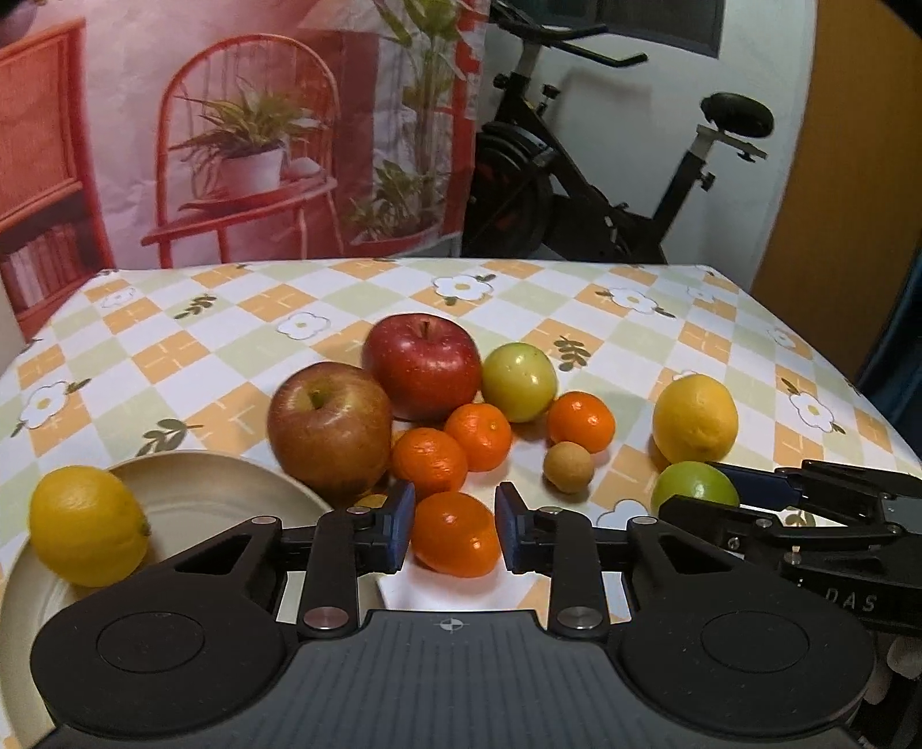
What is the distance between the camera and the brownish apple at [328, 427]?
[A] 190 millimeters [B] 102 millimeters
[A]
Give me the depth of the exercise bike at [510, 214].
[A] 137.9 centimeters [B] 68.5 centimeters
[A]
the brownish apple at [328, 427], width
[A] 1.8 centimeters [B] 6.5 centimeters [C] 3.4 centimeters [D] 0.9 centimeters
[B]
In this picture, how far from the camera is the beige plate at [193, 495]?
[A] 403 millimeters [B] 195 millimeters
[B]
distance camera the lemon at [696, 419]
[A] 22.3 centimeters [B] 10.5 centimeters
[A]
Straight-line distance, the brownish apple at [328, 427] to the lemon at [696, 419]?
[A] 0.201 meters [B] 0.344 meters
[A]
